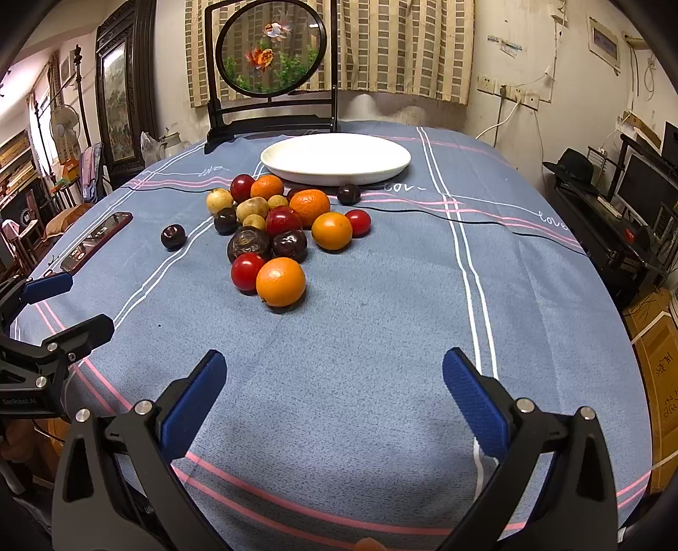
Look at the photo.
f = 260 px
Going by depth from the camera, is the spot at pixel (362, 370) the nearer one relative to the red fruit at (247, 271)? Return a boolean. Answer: True
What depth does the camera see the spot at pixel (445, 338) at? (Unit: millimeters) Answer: That's 176 millimeters.
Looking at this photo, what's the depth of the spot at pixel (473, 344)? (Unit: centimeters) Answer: Looks like 16.8 centimeters.
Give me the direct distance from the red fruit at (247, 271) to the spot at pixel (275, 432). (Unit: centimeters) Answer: That's roughly 12.6 centimeters.
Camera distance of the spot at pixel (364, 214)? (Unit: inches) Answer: Somewhere near 10.5 inches.
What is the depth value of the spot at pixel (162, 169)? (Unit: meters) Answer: The camera is 0.483 meters from the spot at pixel (162, 169).
